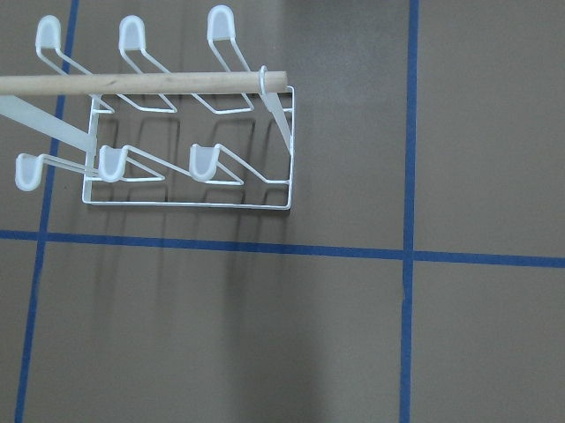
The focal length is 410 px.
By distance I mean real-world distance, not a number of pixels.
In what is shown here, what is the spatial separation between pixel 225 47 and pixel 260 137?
11.5cm

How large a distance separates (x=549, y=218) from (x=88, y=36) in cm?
54.3

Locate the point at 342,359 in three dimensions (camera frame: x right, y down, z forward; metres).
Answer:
(0.058, 0.147, 0.403)

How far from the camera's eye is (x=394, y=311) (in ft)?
1.324

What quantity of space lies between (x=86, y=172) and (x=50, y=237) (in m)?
0.089

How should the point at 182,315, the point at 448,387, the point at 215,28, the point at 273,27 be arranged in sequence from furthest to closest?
the point at 273,27, the point at 182,315, the point at 448,387, the point at 215,28

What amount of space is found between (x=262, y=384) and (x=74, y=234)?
262mm

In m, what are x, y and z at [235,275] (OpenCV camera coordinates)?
(-0.050, 0.068, 0.427)

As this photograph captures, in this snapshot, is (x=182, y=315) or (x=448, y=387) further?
(x=182, y=315)

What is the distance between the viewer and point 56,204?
461mm

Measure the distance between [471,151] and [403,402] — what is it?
258 mm

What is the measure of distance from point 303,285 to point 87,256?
23.9 cm

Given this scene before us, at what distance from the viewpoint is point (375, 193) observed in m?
0.421

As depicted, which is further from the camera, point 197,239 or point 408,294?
point 197,239

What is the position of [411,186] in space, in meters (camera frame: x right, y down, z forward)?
(0.131, -0.024, 0.417)

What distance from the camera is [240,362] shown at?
1.359ft

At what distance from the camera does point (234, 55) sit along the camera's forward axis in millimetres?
458

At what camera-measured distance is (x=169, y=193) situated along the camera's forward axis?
44.6 cm

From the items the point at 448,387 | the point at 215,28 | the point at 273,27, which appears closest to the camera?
the point at 215,28

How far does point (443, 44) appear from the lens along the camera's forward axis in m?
0.432

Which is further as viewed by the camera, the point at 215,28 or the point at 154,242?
the point at 154,242

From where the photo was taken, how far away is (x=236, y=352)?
0.416 m

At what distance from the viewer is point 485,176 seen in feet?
1.344
